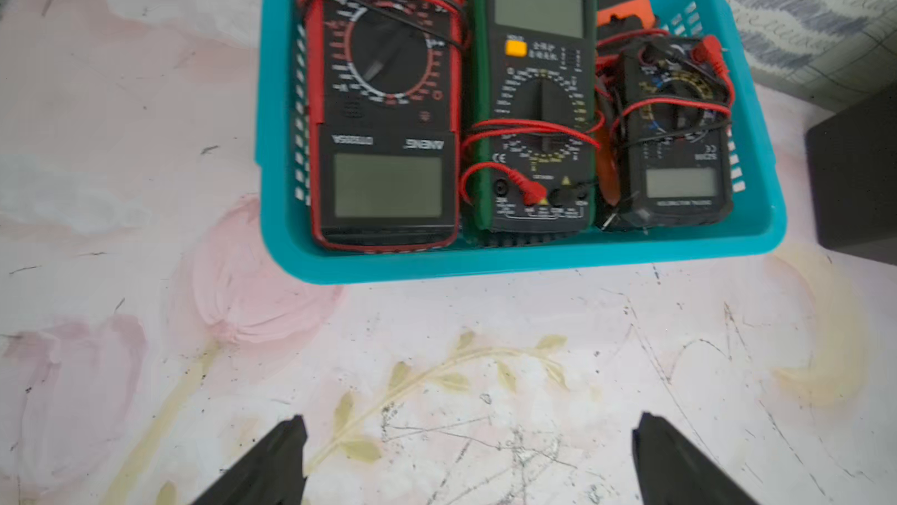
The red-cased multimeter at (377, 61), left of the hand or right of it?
Left

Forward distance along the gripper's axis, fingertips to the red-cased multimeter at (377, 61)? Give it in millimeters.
159 mm

